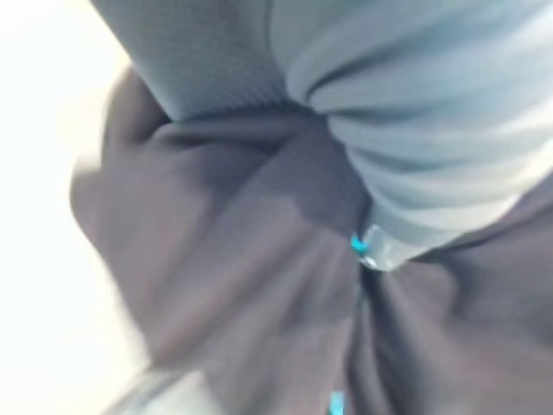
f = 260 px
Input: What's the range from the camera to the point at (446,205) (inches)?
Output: 4.1
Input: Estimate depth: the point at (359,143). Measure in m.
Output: 0.095
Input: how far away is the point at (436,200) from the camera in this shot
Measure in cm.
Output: 10.2
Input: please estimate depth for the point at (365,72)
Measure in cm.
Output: 7.4
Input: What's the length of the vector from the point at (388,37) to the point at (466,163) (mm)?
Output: 48
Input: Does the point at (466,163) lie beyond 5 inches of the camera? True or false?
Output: False
